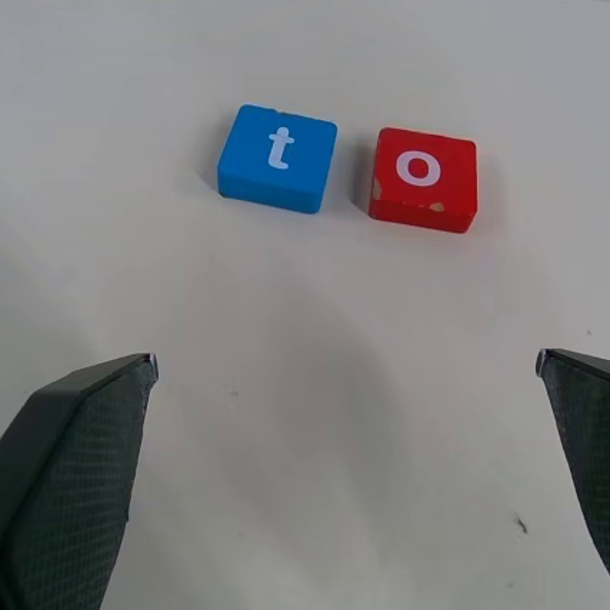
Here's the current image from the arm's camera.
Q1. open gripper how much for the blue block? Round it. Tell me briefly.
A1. Something like 3 cm.

